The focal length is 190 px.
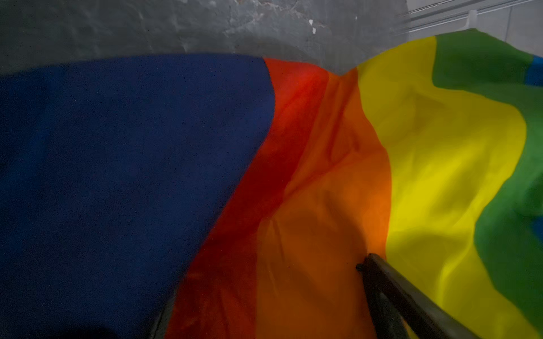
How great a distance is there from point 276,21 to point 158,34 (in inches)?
3.27

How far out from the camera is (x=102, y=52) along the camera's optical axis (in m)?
0.068

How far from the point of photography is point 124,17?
0.071 metres

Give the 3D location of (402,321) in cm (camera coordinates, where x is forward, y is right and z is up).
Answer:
(7.5, 5.2, -5.9)

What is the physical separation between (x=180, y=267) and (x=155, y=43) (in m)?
0.089

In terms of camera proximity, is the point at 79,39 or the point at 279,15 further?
the point at 279,15

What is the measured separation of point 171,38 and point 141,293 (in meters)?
0.098

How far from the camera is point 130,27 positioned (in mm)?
73

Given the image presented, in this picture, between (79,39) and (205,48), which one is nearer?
(79,39)

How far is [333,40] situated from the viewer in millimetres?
193

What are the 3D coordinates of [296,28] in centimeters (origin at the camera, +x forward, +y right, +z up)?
(14.8, 2.0, 9.7)

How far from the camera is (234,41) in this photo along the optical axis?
0.354 feet

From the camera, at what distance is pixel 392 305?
0.233 ft

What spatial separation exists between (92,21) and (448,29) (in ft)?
2.339

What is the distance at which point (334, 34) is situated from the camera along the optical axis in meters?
0.195

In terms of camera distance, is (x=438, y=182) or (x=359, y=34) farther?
(x=359, y=34)

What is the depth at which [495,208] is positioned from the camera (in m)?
0.103
